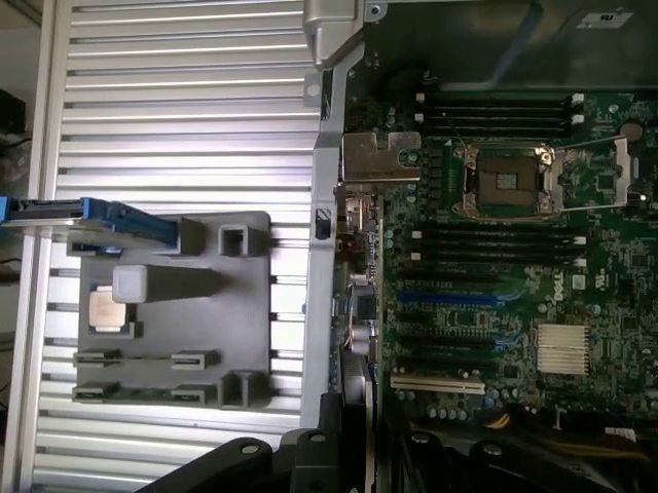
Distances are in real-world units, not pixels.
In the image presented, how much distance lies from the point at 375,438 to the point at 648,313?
0.38 meters

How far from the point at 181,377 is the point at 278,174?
243 millimetres

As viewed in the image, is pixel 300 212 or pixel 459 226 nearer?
pixel 459 226

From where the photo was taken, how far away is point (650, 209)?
0.38 m

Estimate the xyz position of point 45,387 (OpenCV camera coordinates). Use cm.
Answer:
(-32.5, 15.7, 46.0)

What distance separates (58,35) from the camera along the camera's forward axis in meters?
0.49

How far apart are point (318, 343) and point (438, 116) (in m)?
0.27

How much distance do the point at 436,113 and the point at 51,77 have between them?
0.46 metres

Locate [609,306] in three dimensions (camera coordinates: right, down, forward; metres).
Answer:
(0.263, 0.052, 0.375)

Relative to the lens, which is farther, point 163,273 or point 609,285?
point 609,285

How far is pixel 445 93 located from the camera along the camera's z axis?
40.4 cm

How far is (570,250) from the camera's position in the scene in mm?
377

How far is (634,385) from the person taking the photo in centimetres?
36.7

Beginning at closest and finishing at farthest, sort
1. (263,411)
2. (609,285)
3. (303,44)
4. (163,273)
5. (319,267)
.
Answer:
1. (319,267)
2. (163,273)
3. (609,285)
4. (263,411)
5. (303,44)

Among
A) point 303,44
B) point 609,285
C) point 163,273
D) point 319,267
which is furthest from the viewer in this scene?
point 303,44

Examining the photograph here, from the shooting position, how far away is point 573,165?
1.269 ft

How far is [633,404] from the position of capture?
0.37m

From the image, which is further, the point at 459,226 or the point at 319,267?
the point at 459,226

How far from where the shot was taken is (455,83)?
1.305 ft

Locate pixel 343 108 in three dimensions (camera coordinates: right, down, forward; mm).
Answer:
(11, -99, 279)

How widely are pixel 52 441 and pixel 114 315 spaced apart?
0.549 feet

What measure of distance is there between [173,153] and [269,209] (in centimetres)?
13.3

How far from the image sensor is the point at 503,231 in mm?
389
